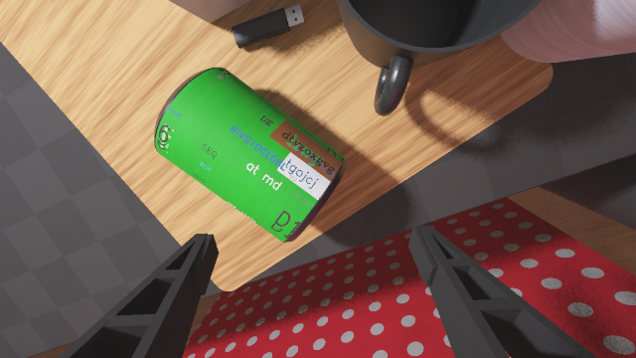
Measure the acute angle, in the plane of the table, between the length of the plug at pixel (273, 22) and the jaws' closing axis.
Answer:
about 14°
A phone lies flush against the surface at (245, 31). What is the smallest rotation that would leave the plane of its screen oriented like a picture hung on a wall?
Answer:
about 89°
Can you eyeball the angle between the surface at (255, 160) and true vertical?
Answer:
about 72°
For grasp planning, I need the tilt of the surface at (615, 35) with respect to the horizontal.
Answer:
about 87°
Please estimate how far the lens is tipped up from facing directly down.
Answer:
about 17°
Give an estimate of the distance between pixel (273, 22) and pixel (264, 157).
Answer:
about 11 centimeters
